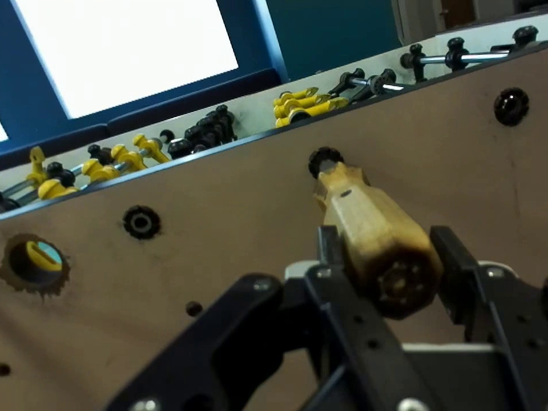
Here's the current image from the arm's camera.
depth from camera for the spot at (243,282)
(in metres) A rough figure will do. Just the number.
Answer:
0.12
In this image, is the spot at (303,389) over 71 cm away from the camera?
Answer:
No
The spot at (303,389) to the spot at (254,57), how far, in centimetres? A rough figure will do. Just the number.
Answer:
260
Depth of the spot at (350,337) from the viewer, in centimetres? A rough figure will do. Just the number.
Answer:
9
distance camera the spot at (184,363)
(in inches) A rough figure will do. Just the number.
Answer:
4
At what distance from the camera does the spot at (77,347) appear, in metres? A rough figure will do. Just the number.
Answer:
0.36
